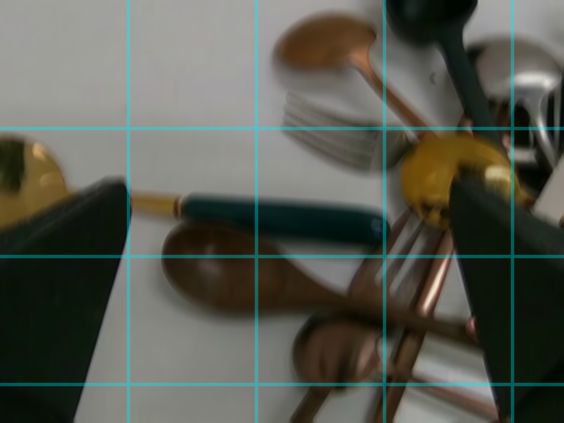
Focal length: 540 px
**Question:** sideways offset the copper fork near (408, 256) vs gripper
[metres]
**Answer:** 0.046 meters right, approximately.

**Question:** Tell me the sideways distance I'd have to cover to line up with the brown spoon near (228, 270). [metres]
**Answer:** Roughly 0.023 meters left for the brown spoon near (228, 270).

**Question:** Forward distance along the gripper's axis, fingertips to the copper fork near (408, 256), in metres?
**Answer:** 0.015 meters more.

